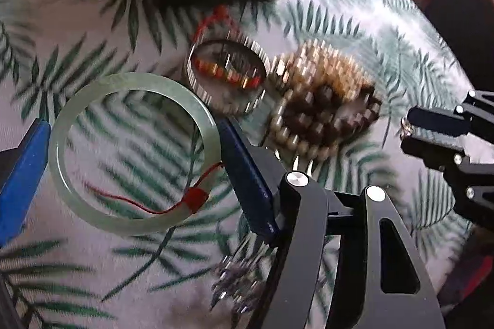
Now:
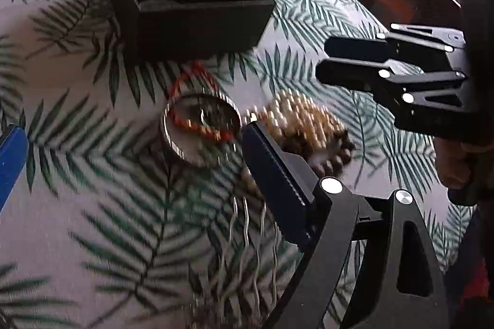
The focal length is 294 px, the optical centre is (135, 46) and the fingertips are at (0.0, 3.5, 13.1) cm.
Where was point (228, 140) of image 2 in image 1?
[255, 87]
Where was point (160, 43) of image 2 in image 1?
out of view
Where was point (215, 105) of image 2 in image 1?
[239, 52]
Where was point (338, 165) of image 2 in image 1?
[366, 121]
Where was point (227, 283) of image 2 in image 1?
[258, 246]
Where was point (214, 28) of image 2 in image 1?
out of view
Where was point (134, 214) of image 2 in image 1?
[157, 167]
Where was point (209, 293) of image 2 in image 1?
[240, 255]
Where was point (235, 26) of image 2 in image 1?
out of view
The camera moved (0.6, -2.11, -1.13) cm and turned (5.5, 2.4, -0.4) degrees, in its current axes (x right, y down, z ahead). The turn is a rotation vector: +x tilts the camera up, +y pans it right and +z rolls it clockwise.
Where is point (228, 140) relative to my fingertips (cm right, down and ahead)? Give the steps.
In image 1: (255, 87)
Lens distortion: too large to triangulate
Depth ~ 18.8 cm
Right of the camera ~ 6.4 cm
Down from the camera ~ 6.5 cm
Offset = (right, down, depth) - fingertips = (6.4, 6.5, 18.8) - (0.0, 3.5, 13.1) = (6.4, 3.0, 5.7) cm
Between the fingers? no
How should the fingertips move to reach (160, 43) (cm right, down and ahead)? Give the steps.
In image 1: out of view, so can't triangulate
Depth ~ 22.9 cm
Right of the camera = (x - centre x) * depth / focal length = (160 - 135) * 22.9 / 294 = 1.9 cm
Down from the camera = (y - centre y) * depth / focal length = (43 - 46) * 22.9 / 294 = -0.2 cm
Offset = (right, down, depth) - fingertips = (1.9, -0.2, 22.9) - (0.0, 3.5, 13.1) = (1.9, -3.7, 9.8) cm
Between the fingers? no
